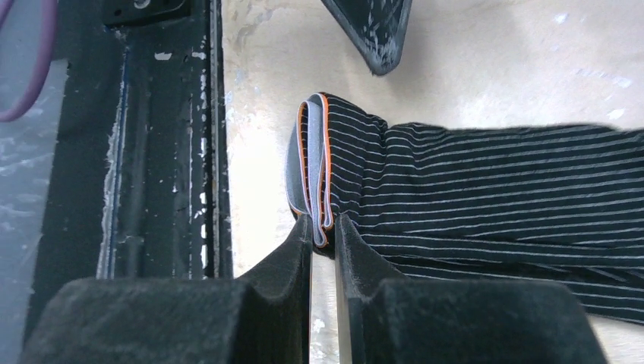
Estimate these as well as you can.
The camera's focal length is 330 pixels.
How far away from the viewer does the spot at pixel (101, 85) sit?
9.5 inches
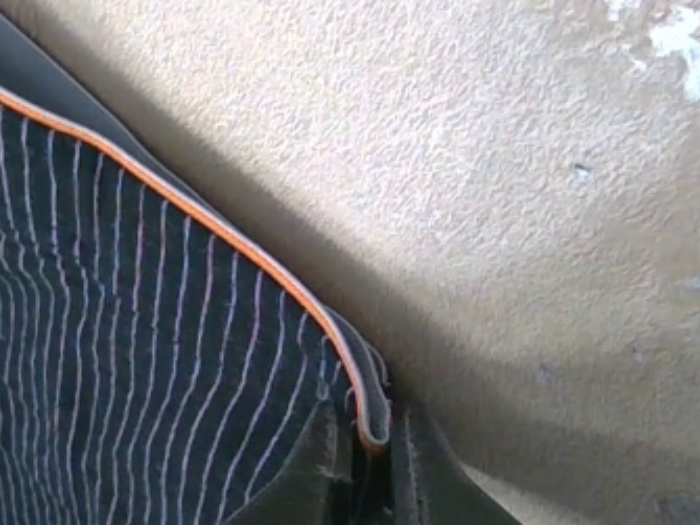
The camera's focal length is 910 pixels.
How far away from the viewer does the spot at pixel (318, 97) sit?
5.2 inches
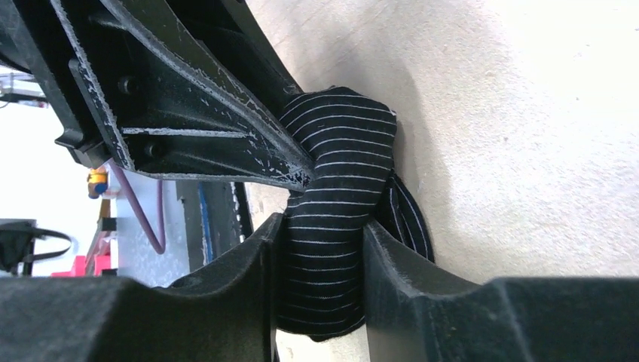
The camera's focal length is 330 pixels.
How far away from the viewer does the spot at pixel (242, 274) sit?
3.1 inches
